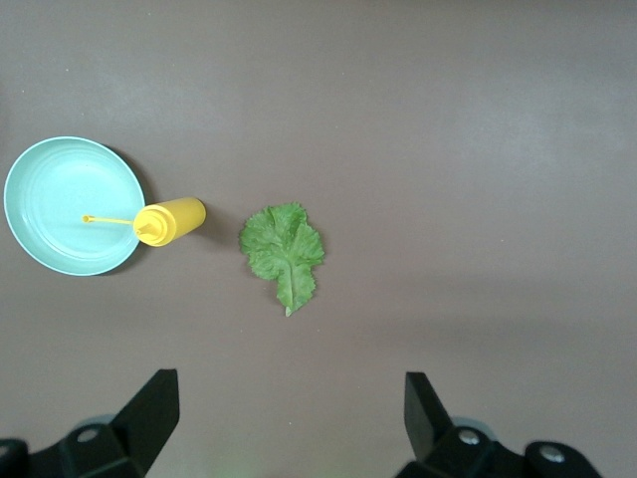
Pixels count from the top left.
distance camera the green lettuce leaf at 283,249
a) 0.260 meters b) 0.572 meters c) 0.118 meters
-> b)
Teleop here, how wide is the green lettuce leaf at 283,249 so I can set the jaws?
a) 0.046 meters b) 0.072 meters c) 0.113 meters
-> c)
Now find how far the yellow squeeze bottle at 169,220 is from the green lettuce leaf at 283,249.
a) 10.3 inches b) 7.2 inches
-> b)
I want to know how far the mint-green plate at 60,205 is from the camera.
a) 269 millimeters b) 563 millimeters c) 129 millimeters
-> b)
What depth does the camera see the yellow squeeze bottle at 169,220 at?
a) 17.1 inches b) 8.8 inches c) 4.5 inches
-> a)
